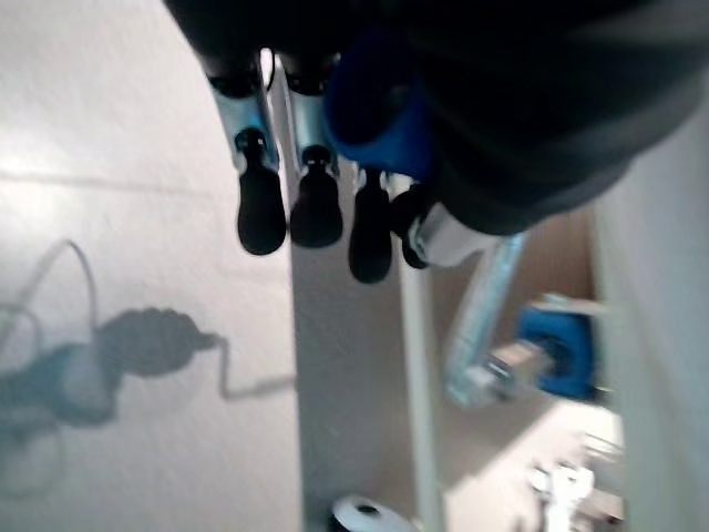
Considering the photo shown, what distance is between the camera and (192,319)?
1.496 feet

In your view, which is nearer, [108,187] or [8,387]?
[8,387]

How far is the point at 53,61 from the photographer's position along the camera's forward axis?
0.40 meters

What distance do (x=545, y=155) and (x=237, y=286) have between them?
48.6 centimetres

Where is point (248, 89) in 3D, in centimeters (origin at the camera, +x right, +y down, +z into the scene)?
(-3.6, -6.2, 11.1)

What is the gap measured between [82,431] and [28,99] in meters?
0.37

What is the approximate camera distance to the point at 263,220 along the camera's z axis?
120 millimetres

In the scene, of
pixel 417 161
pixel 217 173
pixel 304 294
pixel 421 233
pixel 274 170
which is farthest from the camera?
pixel 304 294

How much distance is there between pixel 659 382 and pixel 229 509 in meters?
0.49

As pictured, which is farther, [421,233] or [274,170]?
[274,170]

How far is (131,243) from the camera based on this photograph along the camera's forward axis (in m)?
0.42

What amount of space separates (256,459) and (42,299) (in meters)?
0.32

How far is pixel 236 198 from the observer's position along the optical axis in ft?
1.67

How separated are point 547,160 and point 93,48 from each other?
578mm

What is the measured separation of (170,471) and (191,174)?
1.254 feet

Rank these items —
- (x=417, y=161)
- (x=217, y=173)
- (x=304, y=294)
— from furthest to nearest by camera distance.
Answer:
(x=304, y=294) > (x=217, y=173) > (x=417, y=161)

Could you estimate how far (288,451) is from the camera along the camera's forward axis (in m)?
0.52

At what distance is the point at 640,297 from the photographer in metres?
0.21

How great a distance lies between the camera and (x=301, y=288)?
1.833ft

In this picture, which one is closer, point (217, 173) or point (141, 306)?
point (141, 306)

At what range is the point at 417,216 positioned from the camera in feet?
0.34

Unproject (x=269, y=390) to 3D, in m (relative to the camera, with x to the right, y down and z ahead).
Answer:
(-0.134, 0.157, 0.508)

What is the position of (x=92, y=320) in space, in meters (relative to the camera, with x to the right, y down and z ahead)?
(-0.302, 0.042, 0.392)
